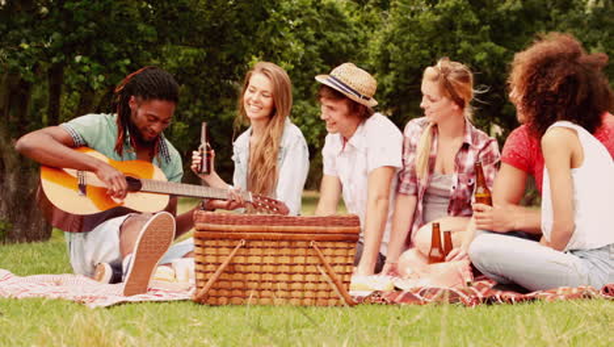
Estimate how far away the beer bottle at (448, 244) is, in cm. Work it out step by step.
Edge pixels: (445, 230), (447, 255)
Actual span ≈ 17.5 cm
Span in pixels = √((447 - 445)² + (255 - 230)²) = 25 px
Focal length ≈ 870 px
Depth = focal length · actual span / span in pixels = 870 · 17.5 / 25 = 609.0 cm
